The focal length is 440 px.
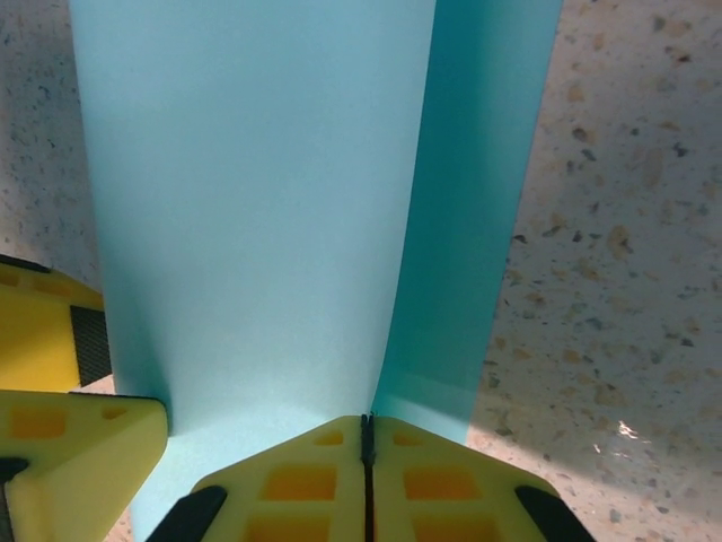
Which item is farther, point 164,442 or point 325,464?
point 164,442

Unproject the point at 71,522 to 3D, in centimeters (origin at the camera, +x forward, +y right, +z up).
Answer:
(8.2, -5.5, -4.6)

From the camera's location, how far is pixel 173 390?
116mm

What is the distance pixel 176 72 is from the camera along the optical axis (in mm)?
96

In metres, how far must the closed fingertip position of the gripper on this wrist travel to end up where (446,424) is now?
0.019

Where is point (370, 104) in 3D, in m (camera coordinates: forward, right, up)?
(0.087, 0.002, 0.034)

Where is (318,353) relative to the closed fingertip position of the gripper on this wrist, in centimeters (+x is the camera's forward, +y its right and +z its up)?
(0.9, -1.1, 1.7)

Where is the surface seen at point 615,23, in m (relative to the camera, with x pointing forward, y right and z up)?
(0.068, 0.039, 0.039)

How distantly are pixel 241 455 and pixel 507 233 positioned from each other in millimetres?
86

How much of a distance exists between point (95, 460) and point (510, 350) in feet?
0.279

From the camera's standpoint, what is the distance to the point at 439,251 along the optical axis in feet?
0.297

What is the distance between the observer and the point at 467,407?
98mm

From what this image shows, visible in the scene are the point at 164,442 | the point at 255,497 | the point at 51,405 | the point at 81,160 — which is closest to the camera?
the point at 255,497

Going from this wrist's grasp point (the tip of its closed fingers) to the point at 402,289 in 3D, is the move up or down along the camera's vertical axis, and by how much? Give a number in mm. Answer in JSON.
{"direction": "up", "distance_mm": 32}

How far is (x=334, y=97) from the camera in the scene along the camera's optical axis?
8.8 cm

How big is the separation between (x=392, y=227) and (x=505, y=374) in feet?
0.127

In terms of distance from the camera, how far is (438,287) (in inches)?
3.65

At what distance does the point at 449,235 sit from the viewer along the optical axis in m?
0.089

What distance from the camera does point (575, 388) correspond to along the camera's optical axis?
0.282ft

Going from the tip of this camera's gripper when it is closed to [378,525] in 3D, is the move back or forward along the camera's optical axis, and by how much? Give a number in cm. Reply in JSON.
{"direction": "back", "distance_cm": 3.8}

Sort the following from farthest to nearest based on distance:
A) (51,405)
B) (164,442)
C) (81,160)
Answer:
(81,160) > (164,442) > (51,405)

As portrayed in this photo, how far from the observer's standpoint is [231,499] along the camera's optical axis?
2.38 inches

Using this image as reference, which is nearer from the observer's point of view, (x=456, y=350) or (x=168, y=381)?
(x=456, y=350)

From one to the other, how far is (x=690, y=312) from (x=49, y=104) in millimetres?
177

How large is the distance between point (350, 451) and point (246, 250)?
0.051 metres

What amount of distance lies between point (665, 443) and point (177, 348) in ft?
0.357
